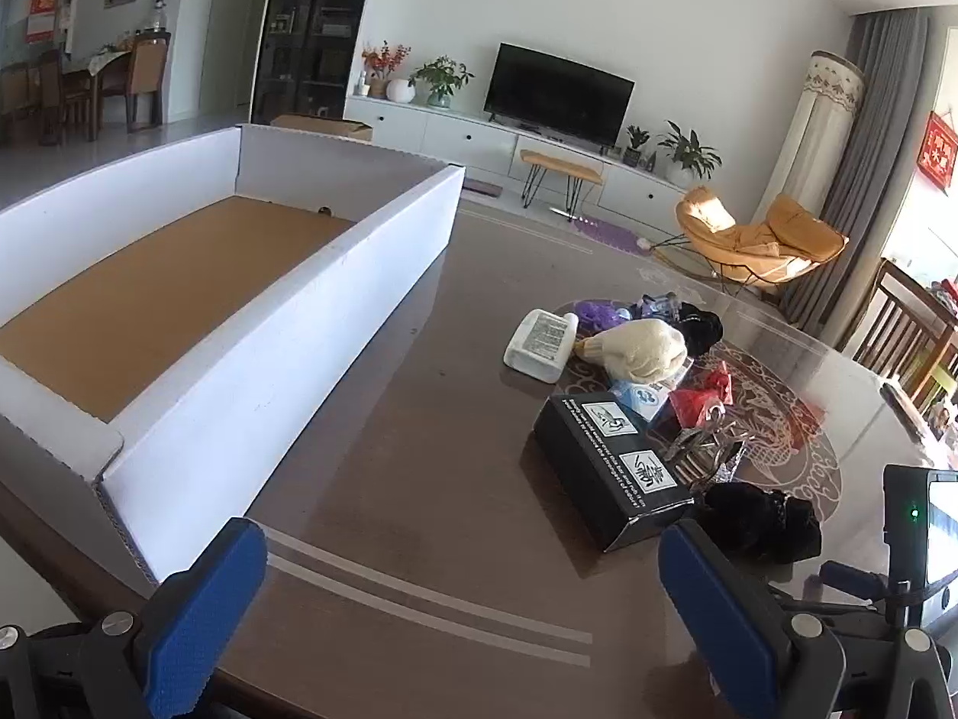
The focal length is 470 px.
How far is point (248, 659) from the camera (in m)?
0.166
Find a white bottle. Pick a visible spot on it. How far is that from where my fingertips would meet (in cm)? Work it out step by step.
Where the fingertips would meet: at (456, 510), depth ≈ 13.1 cm
White bottle: at (543, 344), depth ≈ 38.7 cm
Ahead = object depth - fingertip depth = 38.7 - 13.1 = 25.6 cm
Right of the fingertips ≈ 7.3 cm
Down from the fingertips ≈ -7.1 cm
Straight-line distance = √(ahead² + right² + down²) = √(25.6² + 7.3² + (-7.1)²) = 27.6 cm
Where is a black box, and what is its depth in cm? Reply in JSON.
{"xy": [612, 470], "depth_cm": 26.2}
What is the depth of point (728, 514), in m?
0.266
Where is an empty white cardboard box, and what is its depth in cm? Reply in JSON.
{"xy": [227, 363], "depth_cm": 16.4}
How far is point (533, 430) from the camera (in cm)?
32.5
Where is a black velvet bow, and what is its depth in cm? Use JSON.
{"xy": [765, 519], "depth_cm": 25.4}
